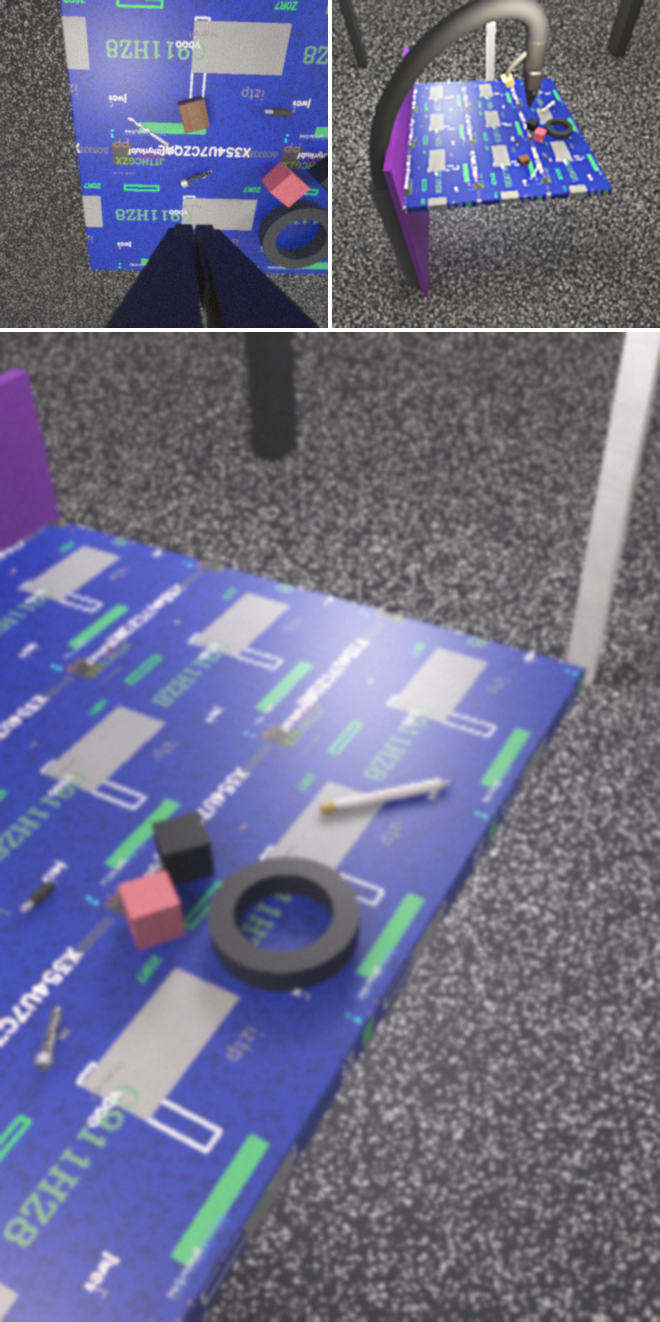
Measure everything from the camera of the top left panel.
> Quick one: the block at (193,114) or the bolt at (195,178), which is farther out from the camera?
That would be the bolt.
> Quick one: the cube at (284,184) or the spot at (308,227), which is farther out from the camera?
That would be the spot at (308,227).
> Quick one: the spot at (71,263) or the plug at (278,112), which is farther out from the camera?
That would be the spot at (71,263).
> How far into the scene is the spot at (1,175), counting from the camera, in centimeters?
111.7 centimeters or so.
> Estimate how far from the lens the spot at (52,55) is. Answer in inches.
Close to 36.4 inches.
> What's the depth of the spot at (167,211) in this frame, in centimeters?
It's roughly 41.0 centimeters from the lens.
